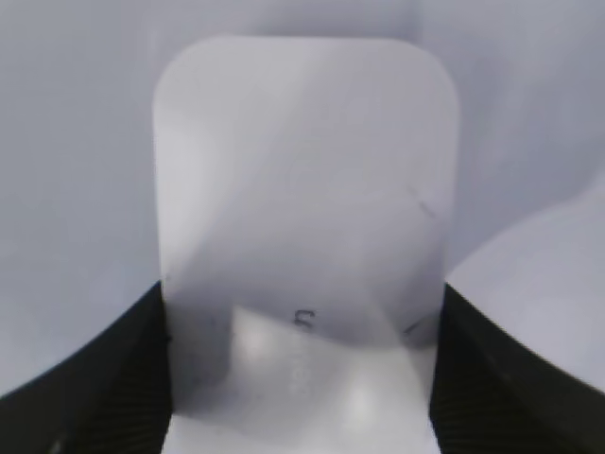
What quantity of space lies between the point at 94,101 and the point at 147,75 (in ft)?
0.045

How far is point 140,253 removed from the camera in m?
0.118

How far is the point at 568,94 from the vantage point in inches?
4.45

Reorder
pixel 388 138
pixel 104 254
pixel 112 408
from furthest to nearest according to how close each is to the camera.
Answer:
1. pixel 104 254
2. pixel 388 138
3. pixel 112 408

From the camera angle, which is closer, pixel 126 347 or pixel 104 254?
pixel 126 347

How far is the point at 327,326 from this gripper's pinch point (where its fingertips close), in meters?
0.018

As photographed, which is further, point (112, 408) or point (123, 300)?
point (123, 300)

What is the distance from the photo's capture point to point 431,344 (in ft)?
0.339

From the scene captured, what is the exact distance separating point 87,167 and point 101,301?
0.036 meters

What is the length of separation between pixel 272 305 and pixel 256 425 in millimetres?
32

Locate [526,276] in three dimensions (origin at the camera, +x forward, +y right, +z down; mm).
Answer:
(131, 62, 19)

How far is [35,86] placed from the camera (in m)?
0.102

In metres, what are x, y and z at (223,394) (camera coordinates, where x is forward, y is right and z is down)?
(0.109, -0.019, 0.043)

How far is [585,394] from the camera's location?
70mm

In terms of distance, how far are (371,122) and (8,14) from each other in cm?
7.9

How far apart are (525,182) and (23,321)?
0.135 metres

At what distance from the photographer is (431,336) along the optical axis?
0.103 meters

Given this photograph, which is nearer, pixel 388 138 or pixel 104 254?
pixel 388 138

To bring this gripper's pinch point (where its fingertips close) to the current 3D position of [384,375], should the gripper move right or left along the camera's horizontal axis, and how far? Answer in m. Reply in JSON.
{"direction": "right", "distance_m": 0.020}

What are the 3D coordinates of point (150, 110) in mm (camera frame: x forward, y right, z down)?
(106, -35, -23)

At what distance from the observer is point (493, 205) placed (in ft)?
0.400

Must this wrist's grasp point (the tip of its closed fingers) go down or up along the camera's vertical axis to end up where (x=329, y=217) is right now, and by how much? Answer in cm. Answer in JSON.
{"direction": "up", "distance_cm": 2.4}

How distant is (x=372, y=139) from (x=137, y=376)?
0.205 feet

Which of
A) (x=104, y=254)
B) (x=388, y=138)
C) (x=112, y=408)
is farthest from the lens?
(x=104, y=254)

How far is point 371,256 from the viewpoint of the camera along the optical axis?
0.100 meters

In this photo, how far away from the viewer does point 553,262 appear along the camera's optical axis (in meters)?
0.130

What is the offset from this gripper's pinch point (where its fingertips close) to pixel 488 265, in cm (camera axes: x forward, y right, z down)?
(0.7, 5.2, -1.0)
